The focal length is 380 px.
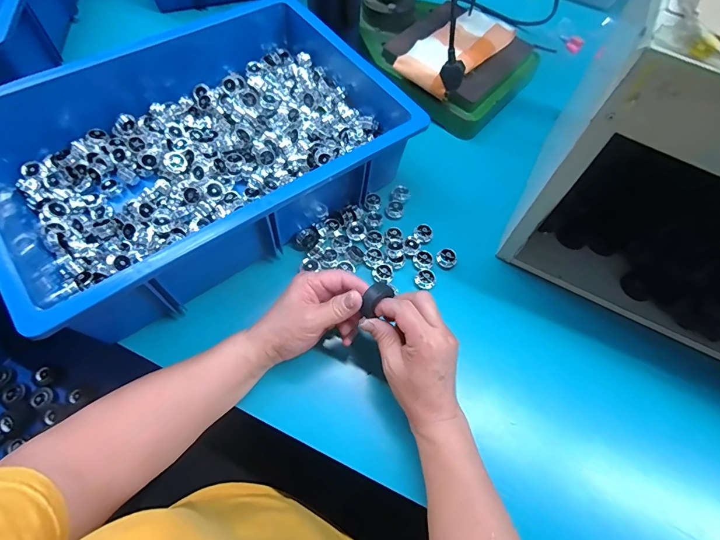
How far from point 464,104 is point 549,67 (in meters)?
0.282

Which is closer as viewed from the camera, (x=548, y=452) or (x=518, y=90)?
(x=548, y=452)

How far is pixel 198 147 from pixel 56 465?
0.374 m

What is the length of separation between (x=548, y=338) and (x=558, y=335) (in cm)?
1.2

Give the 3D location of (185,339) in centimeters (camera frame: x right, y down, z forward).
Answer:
(-20.5, 8.1, 44.7)

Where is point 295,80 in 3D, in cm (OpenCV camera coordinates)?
(-9.3, -27.2, 54.7)

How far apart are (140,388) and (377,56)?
1.925 feet

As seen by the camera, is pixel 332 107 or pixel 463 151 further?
pixel 463 151

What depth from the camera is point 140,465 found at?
328 mm

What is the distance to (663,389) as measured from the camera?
445 millimetres

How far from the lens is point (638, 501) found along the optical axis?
1.271ft

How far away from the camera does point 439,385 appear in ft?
1.096

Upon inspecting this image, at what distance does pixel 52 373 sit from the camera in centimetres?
63.1

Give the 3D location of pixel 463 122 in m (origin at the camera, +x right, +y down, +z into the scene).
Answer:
(0.160, -0.228, 0.589)

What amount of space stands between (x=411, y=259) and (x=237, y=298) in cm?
21.9

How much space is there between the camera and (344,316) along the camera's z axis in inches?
14.10

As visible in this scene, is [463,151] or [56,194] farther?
[463,151]

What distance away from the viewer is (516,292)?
0.494m

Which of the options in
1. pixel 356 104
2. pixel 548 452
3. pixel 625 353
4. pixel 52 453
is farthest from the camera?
pixel 356 104

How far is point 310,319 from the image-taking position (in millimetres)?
351

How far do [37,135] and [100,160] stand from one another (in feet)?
0.274

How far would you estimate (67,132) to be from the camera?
51.1cm

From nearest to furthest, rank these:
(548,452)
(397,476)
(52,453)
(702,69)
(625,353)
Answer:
(702,69) → (52,453) → (397,476) → (548,452) → (625,353)
